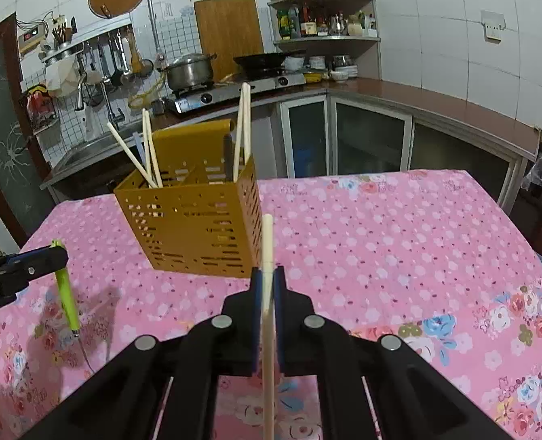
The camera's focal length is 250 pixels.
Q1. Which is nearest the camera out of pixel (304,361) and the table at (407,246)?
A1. Pixel (304,361)

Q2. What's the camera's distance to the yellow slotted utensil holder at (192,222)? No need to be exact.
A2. 25 cm

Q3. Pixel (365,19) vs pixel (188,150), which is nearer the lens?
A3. Pixel (188,150)

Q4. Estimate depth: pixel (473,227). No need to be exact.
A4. 30 cm

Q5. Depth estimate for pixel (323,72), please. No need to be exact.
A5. 140 cm

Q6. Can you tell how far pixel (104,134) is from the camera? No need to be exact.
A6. 117 cm

